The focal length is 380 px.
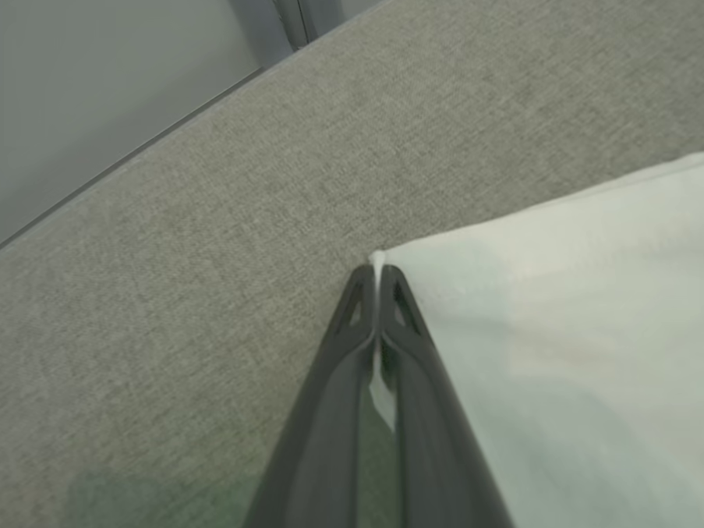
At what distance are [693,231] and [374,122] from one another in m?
0.095

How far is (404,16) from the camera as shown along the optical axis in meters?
0.134

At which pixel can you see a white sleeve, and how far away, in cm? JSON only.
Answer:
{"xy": [615, 317], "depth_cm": 9.5}

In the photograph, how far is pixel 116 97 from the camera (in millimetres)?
357

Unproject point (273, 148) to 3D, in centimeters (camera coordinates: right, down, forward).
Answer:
(-2.5, -3.7, 12.1)

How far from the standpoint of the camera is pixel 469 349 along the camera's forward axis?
0.096 metres

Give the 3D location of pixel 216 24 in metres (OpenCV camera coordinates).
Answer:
(-0.129, -0.228, 0.357)

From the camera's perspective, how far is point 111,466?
0.311 ft

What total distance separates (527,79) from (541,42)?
1.7cm

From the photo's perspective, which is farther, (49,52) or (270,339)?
(49,52)

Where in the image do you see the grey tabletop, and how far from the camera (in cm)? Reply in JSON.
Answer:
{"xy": [178, 262], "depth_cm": 11.1}

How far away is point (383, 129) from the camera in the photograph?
117mm

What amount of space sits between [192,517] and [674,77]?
182 millimetres

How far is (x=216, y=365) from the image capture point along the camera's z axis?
9.9 centimetres

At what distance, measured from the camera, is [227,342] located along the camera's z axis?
3.97 inches

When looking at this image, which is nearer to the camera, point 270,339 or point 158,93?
point 270,339

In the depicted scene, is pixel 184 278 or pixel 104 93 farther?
pixel 104 93

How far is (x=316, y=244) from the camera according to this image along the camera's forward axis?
0.350 ft

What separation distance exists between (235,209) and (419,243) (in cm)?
5.5
